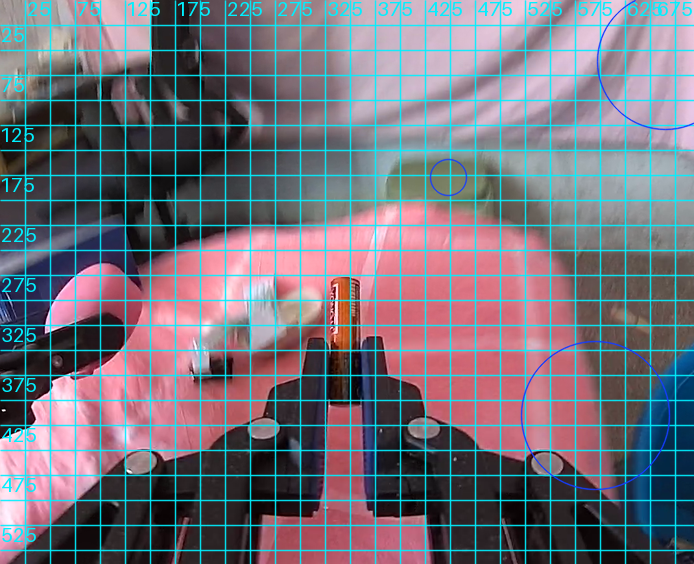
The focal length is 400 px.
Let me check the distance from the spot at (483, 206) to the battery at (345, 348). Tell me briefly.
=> Just about 0.755 m.
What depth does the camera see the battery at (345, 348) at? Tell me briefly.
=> The camera is 0.116 m from the battery at (345, 348).
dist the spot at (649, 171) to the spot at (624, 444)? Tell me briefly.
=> 0.693 m or so.
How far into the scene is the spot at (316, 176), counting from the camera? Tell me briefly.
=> The depth is 1.136 m.
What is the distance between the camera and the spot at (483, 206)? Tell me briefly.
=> Its depth is about 0.792 m.
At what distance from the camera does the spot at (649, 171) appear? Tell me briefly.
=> 0.799 m.
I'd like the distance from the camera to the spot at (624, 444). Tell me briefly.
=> Roughly 0.567 m.
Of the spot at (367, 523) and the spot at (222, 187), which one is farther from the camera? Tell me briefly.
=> The more distant is the spot at (222, 187).
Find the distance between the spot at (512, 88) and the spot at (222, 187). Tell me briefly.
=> It's about 0.943 m.
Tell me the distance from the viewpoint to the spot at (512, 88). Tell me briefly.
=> Looks like 0.775 m.
